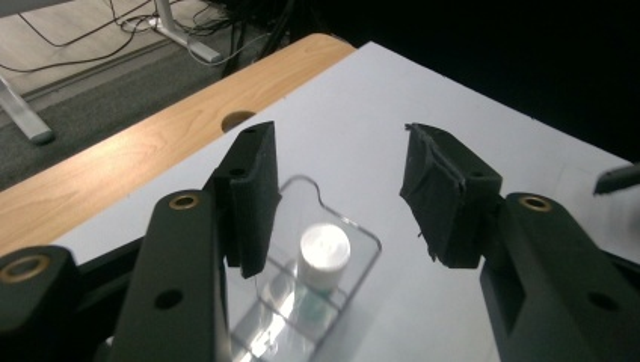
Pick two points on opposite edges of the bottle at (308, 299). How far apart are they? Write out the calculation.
Physical size: about 5.4 cm
Edge pixels: (276, 276), (336, 319)
Size in the image = sqrt((336 - 276)^2 + (319 - 276)^2) = 74 px
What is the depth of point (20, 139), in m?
1.182
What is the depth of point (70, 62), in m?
1.480
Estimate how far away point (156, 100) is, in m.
1.397
